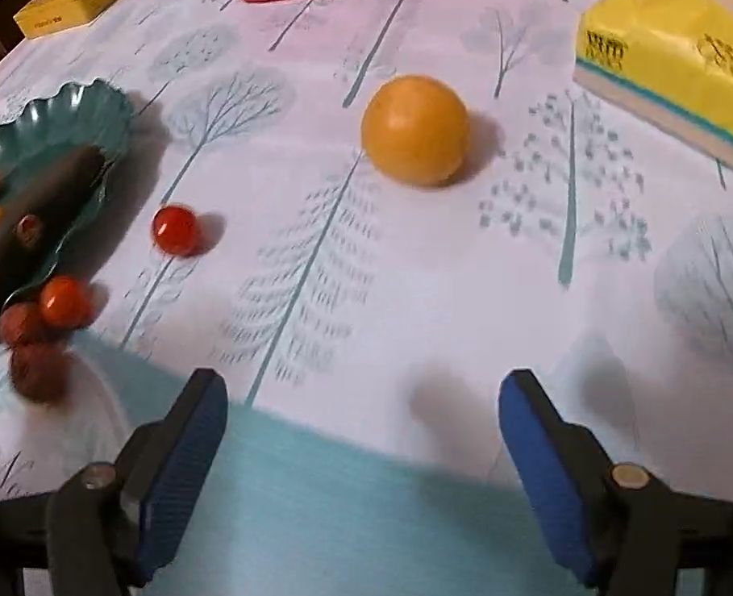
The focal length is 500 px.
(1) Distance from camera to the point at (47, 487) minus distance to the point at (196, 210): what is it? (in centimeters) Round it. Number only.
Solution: -7
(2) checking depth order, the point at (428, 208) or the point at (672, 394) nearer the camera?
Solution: point at (672, 394)
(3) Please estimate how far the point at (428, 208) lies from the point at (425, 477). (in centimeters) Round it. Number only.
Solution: 13
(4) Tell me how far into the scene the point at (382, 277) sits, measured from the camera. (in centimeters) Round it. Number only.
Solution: 22
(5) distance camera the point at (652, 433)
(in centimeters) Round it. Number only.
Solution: 16
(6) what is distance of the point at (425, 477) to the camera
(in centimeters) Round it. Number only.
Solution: 17
